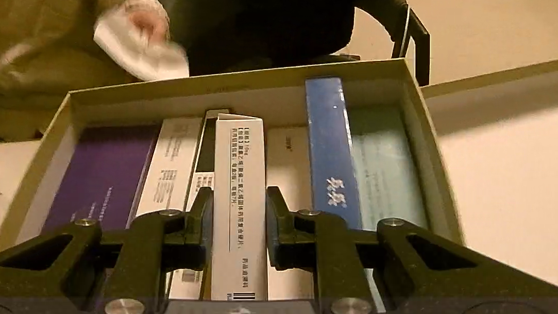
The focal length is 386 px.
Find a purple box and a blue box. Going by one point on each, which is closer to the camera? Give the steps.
Purple box: pixel (104, 176), depth ≈ 23.7 cm
Blue box: pixel (331, 151), depth ≈ 18.8 cm
Depths: 18.8 < 23.7
Answer: blue box
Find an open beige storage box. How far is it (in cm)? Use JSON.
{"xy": [431, 140], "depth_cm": 18.9}
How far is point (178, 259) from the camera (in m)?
0.086
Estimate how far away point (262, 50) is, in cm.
88.0
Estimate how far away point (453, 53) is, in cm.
146.6
